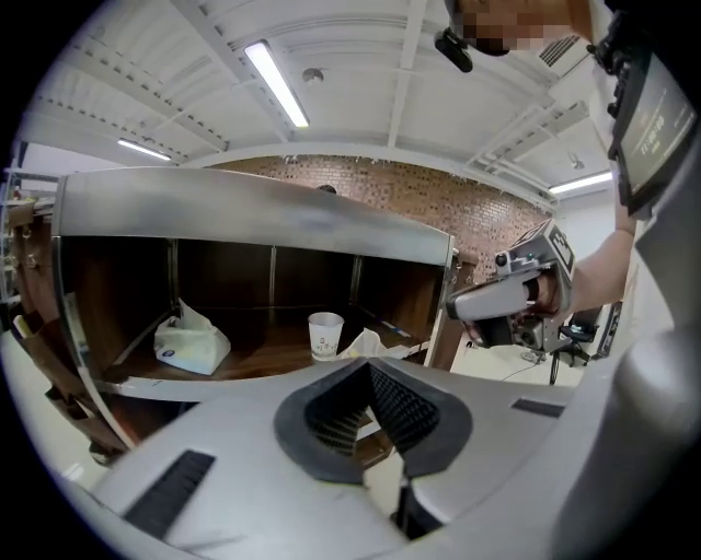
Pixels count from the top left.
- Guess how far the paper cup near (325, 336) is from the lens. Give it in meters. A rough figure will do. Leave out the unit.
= 0.31
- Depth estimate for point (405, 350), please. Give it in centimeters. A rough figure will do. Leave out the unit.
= 40
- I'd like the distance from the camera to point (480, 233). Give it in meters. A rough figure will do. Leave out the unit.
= 2.28
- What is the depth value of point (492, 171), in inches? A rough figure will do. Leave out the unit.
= 78
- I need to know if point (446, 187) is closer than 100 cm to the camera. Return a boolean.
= False
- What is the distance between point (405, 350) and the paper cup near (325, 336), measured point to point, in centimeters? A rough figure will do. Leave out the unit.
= 22
